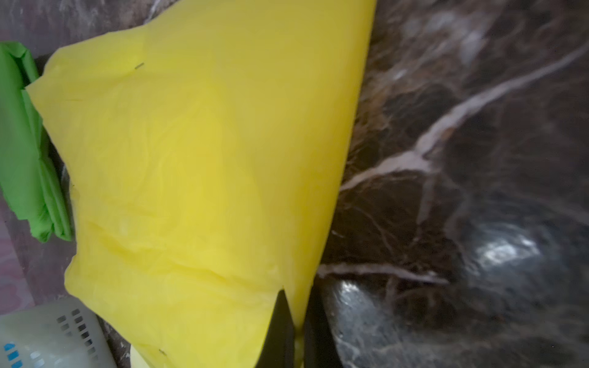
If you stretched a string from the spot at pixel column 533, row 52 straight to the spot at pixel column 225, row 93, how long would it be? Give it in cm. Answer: 11.3 cm
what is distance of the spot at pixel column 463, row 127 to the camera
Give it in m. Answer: 0.072 m
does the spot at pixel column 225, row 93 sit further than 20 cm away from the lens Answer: no
